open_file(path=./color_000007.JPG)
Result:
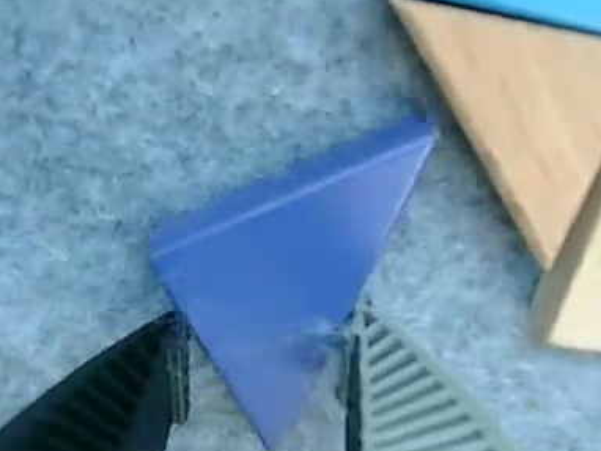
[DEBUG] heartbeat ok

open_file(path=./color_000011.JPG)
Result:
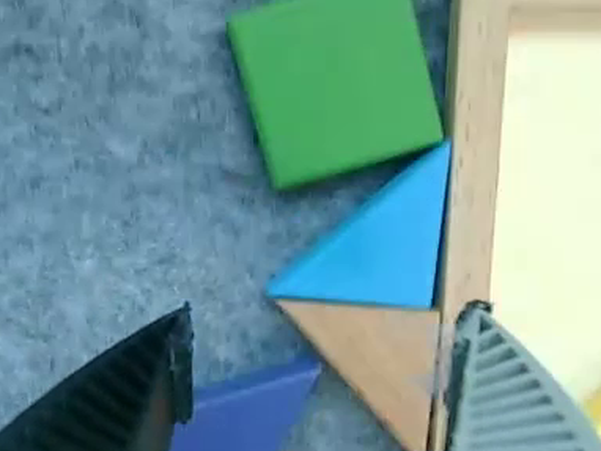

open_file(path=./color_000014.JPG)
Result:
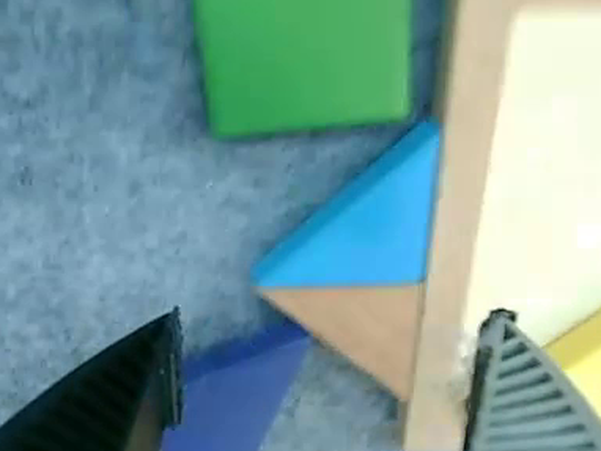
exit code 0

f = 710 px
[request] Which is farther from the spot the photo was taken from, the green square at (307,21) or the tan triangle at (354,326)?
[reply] It's the tan triangle.
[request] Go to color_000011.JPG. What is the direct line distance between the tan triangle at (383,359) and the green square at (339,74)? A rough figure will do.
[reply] Around 2 inches.
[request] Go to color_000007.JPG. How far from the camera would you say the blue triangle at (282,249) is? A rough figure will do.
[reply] 4 inches or so.
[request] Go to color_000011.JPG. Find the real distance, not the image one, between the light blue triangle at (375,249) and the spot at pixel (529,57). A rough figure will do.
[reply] It's about 2 inches.
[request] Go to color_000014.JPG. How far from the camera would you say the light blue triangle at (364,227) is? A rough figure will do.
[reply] It's 5 inches away.
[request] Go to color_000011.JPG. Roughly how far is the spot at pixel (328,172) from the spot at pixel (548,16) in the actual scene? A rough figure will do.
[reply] Somewhere around 2 inches.
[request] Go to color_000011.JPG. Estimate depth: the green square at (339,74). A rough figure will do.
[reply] 5 inches, roughly.
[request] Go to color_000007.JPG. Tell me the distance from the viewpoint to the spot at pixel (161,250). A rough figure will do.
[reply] 4 inches from the camera.
